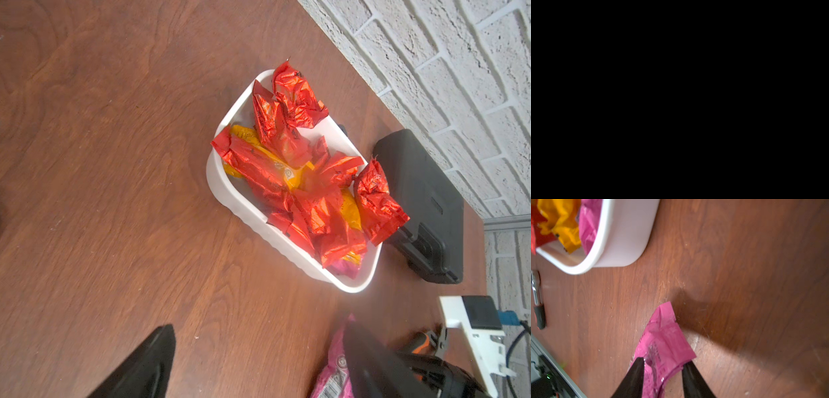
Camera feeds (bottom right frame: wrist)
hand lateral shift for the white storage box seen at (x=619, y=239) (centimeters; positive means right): -4
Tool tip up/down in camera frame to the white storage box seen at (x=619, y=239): up
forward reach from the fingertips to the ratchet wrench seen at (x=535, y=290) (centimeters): 20
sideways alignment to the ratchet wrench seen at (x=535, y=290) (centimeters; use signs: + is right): -33
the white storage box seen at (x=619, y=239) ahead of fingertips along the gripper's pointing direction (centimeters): 4
